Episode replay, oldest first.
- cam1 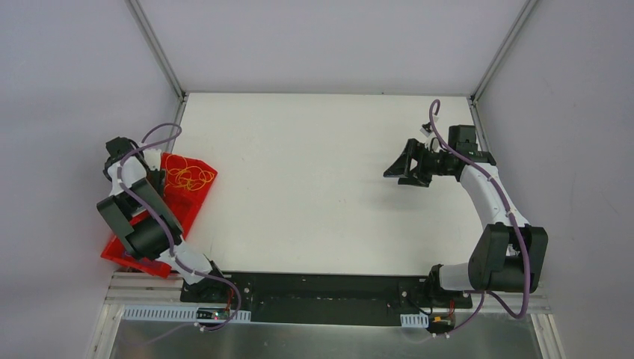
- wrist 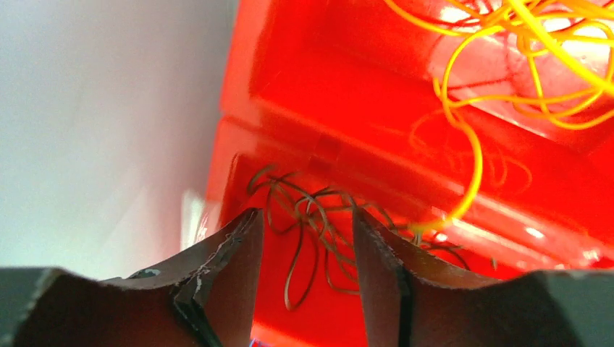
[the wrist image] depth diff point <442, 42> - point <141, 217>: -5.1 inches
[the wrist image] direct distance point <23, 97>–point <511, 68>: 11.7 inches
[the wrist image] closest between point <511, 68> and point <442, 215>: point <442, 215>
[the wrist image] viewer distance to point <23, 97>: 8.2 inches
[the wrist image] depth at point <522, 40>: 5.1 inches
